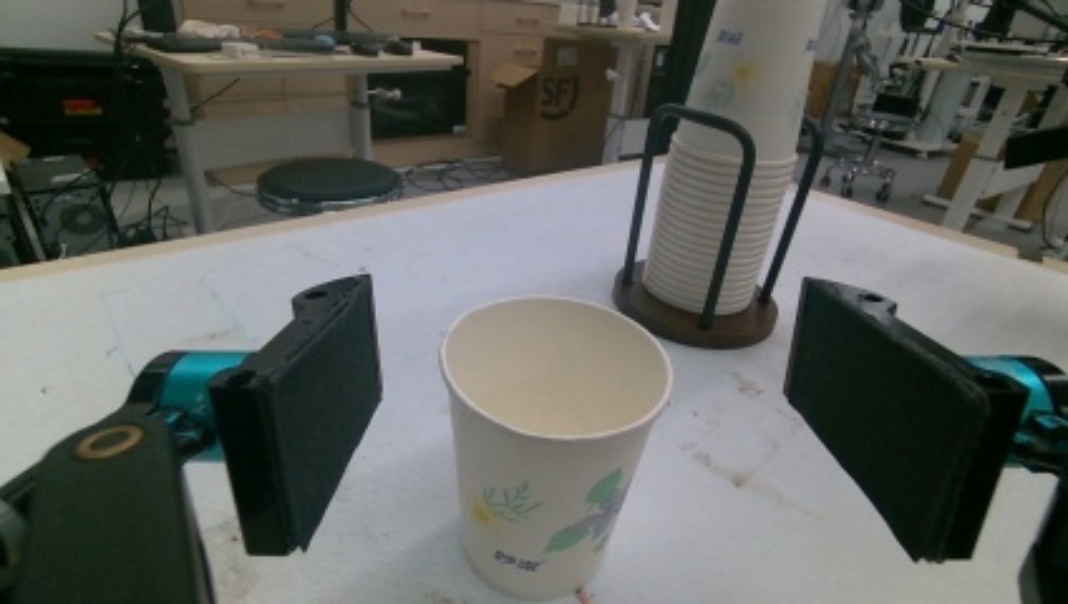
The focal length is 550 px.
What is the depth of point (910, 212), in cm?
283.1
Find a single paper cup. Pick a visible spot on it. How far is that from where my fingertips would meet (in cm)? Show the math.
Where the fingertips would meet: pixel (580, 338), depth ≈ 11.4 cm
Single paper cup: pixel (555, 439), depth ≈ 13.7 cm
Ahead = object depth - fingertip depth = 13.7 - 11.4 = 2.3 cm
Right of the fingertips ≈ -0.4 cm
Down from the fingertips ≈ 2.7 cm
Total distance = √(ahead² + right² + down²) = √(2.3² + (-0.4)² + 2.7²) = 3.6 cm
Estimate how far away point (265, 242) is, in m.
0.408
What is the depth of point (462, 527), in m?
0.188
